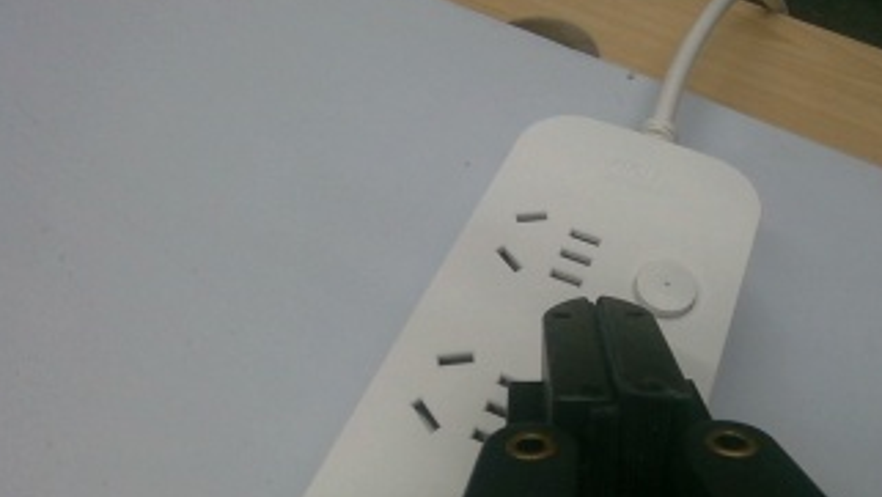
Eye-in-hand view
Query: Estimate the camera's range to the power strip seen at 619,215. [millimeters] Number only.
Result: 144
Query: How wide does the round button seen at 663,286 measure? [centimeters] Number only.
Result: 1.4
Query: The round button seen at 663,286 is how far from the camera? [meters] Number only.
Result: 0.134
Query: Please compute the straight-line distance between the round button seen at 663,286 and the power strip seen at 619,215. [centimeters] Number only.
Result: 2.2
